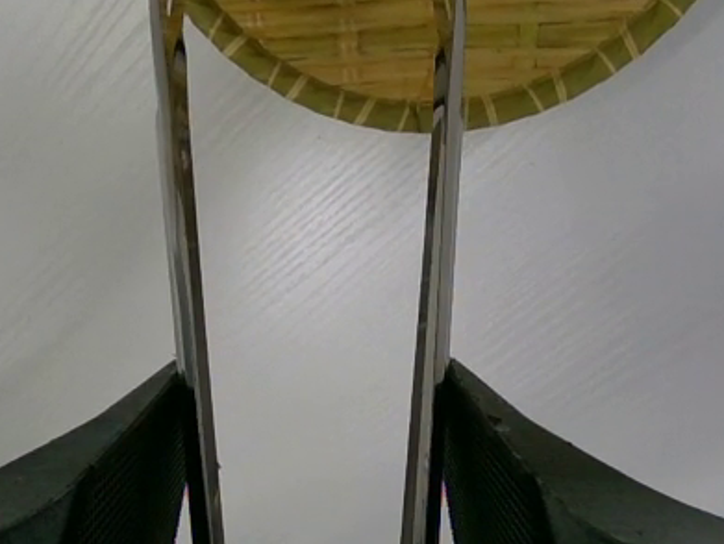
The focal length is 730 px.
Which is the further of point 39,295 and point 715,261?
point 39,295

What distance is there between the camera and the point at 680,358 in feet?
0.925

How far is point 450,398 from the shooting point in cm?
13.9

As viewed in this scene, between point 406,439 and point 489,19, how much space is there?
0.172m

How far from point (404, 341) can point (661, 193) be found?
4.20 inches

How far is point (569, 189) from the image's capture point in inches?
9.97

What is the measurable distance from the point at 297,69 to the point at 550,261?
0.115 m

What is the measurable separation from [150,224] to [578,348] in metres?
0.169

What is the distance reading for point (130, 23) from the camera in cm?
23.4

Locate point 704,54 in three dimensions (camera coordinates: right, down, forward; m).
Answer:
(0.107, -0.068, 0.231)

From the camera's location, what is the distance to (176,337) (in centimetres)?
28.3

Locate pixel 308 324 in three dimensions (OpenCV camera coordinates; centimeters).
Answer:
(-2.1, 2.1, 28.3)

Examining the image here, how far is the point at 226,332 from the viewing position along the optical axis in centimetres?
28.7

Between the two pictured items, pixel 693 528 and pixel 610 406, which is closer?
pixel 693 528

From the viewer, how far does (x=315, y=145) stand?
0.822 feet

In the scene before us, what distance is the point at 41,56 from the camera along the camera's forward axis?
0.790 ft

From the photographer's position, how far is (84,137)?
0.253 m

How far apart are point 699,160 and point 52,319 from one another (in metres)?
0.248

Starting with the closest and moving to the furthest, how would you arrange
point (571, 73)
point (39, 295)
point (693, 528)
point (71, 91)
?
1. point (693, 528)
2. point (571, 73)
3. point (71, 91)
4. point (39, 295)

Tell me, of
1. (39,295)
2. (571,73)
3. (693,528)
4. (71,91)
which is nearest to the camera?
(693,528)

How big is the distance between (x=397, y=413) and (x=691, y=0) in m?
0.182

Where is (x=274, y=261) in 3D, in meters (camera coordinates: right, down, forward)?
(-0.033, -0.004, 0.272)

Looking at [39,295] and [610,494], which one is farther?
[39,295]
